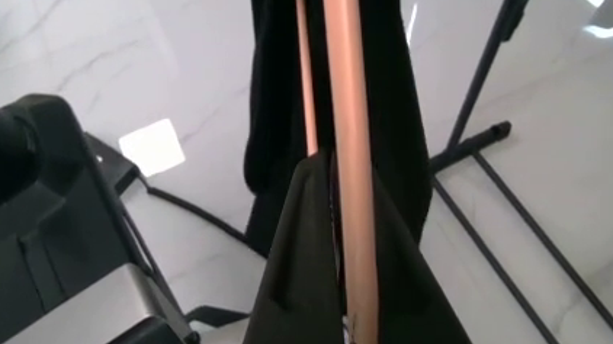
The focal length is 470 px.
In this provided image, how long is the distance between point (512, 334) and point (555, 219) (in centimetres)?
32.0

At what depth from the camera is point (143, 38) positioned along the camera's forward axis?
1.527m

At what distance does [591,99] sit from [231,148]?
102.7cm

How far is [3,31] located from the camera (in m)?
1.583

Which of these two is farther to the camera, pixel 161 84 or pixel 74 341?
pixel 161 84

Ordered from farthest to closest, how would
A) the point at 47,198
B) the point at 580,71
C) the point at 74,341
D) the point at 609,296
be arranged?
the point at 580,71, the point at 609,296, the point at 47,198, the point at 74,341

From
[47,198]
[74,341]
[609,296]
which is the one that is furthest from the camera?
[609,296]

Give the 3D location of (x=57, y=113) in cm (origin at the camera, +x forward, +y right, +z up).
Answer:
(46.0, -24.7, 5.8)

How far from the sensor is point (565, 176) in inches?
49.22

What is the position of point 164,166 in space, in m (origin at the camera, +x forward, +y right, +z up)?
(1.305, -0.395, 0.016)

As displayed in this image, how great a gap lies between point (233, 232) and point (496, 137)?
0.749 meters

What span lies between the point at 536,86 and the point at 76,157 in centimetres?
131.7

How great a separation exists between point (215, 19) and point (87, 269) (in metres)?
1.305

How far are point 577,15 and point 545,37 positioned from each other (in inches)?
5.58

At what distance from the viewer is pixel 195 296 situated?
113.8 centimetres

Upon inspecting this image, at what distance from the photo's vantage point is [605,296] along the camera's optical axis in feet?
3.631

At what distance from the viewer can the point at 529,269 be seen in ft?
3.756

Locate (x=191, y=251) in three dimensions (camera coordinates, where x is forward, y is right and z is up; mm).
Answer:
(1192, -294, -204)

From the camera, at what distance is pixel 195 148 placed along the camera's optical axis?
1.329 m

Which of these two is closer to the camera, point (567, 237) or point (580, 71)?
point (567, 237)

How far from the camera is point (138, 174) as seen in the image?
1287 mm

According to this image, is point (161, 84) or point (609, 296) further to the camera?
point (161, 84)

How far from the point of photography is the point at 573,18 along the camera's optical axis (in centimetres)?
148.6
